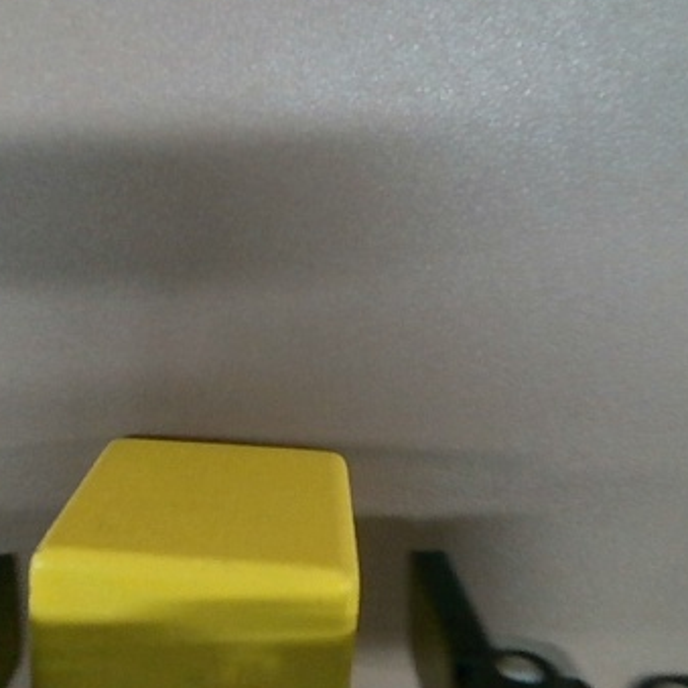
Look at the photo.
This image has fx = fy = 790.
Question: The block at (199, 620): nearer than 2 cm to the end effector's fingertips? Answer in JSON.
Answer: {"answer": false}

